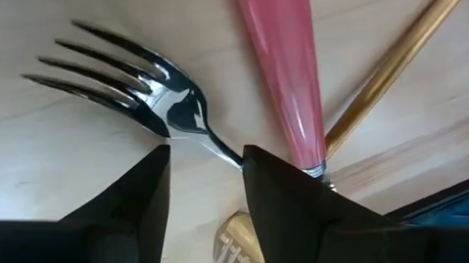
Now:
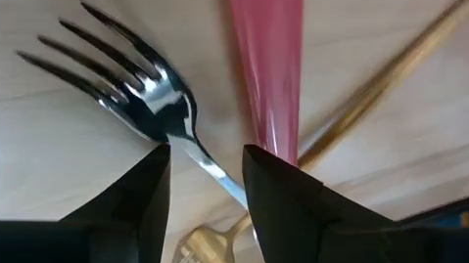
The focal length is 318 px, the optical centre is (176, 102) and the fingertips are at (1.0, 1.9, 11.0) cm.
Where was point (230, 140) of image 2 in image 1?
[252, 125]
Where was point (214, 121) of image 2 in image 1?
[231, 109]
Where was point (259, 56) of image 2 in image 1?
[269, 40]
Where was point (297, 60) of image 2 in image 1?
[310, 39]
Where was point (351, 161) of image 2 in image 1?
[385, 130]
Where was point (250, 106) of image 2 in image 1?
[268, 88]
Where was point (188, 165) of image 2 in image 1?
[207, 156]
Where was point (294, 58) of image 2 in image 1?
[306, 37]
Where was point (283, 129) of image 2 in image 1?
[306, 107]
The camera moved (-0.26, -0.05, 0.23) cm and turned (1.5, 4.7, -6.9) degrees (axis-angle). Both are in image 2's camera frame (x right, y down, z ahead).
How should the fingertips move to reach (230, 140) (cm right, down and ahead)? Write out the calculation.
Same point in image 1: (252, 125)
Lens distortion: small
Corrected for the turn = (252, 125) rotated by (-1.5, -4.7, 6.9) degrees = (221, 140)
Shift in x = 221 - 230 = -9 px, too small to triangulate
Estimated depth: about 12.1 cm
Right of the camera = (x - centre x) * depth / focal length = (230 - 176) * 12.1 / 318 = 2.1 cm
Down from the camera = (y - centre y) * depth / focal length = (140 - 102) * 12.1 / 318 = 1.4 cm
From the fingertips = (right, down, depth) - fingertips = (2.1, 1.4, 12.1) - (1.0, 1.9, 11.0) = (1.1, -0.5, 1.1) cm
Would the fingertips close on that exact spot? maybe
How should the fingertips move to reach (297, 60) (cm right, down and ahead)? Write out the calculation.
Same point in image 1: (310, 39)
Lens distortion: small, but the point shifts too little to triangulate reliably
Estimated depth: about 9.9 cm
Right of the camera = (x - centre x) * depth / focal length = (297 - 176) * 9.9 / 318 = 3.8 cm
Down from the camera = (y - centre y) * depth / focal length = (60 - 102) * 9.9 / 318 = -1.3 cm
From the fingertips = (right, down, depth) - fingertips = (3.8, -1.3, 9.9) - (1.0, 1.9, 11.0) = (2.8, -3.2, -1.1) cm
Would the fingertips close on that exact spot? no
